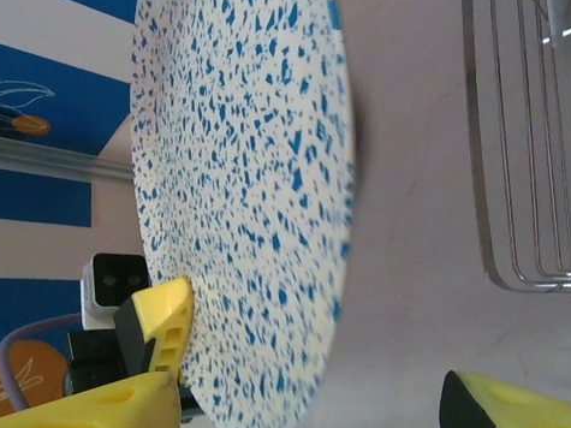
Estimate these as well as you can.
Is the surface at 267,52 further back in the scene than the surface at 159,91?
=> No
Is the surface at 517,191 further back in the scene than the surface at 13,25?
=> No
Is the surface at 378,279 further back in the scene than the surface at 486,91?
=> Yes
camera to the surface at 433,286 distance pls
=> Roughly 18.3 inches
how far the surface at 486,91 from the surface at 378,279
=> Roughly 8.8 inches
Estimate the true distance between the surface at 267,52 and the surface at 159,91.
=> Roughly 5.7 inches
Judging from the image, how far is the surface at 433,286 from the surface at 13,25?
=> Roughly 24.9 inches
